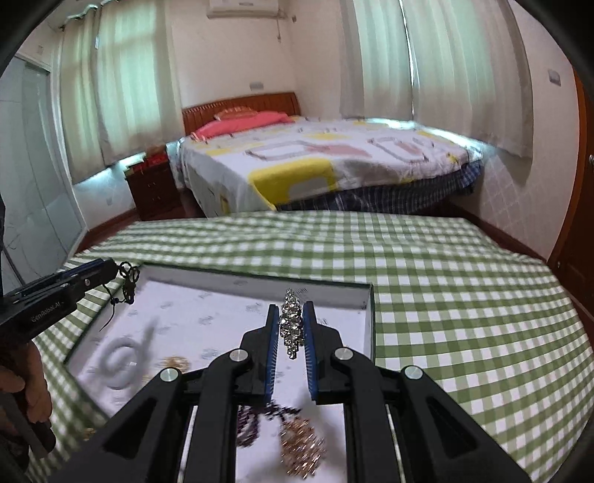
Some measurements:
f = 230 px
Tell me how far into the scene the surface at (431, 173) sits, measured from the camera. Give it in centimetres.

Roughly 75.2 cm.

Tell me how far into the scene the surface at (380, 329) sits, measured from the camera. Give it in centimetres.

Roughly 21.5 cm.

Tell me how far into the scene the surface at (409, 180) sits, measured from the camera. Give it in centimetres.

Roughly 69.2 cm.

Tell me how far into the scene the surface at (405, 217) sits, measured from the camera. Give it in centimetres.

Roughly 43.6 cm.

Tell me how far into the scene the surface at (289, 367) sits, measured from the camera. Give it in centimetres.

Roughly 19.4 cm.

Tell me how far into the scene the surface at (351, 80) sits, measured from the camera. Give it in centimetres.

Roughly 148.3 cm.

